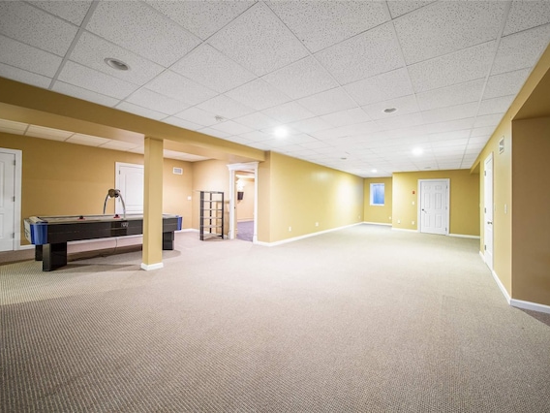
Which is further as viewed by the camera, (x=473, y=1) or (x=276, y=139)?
(x=276, y=139)

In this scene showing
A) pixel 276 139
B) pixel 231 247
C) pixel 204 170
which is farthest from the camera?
pixel 204 170

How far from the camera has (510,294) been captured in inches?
112

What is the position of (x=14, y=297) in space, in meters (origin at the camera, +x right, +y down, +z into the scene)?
(-3.25, 1.13, 3.08)

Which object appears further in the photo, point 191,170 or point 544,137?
point 191,170

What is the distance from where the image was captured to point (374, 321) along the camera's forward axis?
8.11 ft

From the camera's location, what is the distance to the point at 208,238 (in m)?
7.66

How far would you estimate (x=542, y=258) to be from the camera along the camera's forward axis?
8.63ft

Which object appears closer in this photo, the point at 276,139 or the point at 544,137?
the point at 544,137

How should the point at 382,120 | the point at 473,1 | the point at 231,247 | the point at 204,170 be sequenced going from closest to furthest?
the point at 473,1 < the point at 382,120 < the point at 231,247 < the point at 204,170

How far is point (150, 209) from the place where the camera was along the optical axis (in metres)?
4.20

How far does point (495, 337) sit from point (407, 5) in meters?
2.91

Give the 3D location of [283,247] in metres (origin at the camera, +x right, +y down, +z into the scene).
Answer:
(0.23, 1.08, 6.21)

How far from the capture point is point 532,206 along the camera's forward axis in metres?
2.68

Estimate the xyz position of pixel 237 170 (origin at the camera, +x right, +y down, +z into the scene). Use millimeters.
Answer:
(-1162, -1152, 7504)

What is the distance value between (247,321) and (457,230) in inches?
362

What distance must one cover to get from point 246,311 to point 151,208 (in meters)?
2.64

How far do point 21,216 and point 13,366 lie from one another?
5.60 m

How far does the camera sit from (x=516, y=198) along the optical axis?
2.77 meters

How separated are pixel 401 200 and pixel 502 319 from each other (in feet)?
26.1

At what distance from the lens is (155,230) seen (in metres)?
4.27

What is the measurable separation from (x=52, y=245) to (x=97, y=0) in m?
4.15

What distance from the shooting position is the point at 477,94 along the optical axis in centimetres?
268
